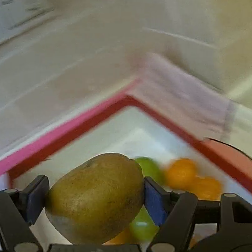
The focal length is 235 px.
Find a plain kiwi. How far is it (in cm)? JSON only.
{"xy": [95, 198], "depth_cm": 11.1}
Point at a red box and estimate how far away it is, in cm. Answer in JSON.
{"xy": [248, 178], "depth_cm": 17.4}
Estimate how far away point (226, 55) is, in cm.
28.7
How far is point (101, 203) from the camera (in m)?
0.111
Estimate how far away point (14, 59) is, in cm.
38.4
